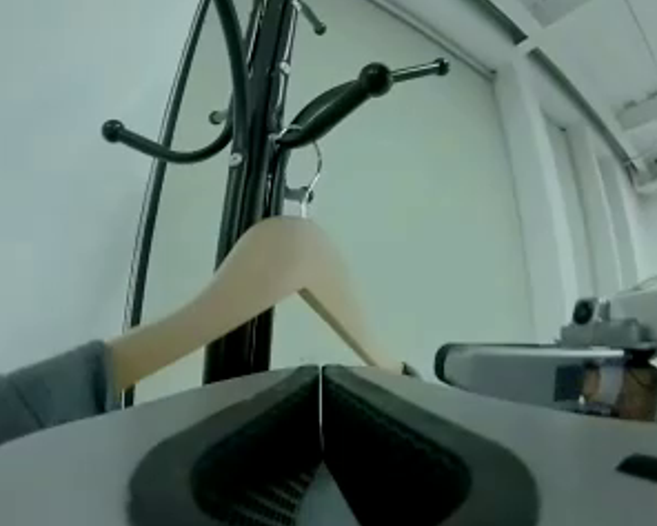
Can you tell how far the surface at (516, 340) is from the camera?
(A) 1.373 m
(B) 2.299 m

(A)

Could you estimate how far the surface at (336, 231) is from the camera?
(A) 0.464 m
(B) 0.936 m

(B)

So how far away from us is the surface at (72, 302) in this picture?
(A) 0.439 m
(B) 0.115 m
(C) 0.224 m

(A)

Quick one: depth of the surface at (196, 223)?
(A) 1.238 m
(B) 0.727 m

(B)

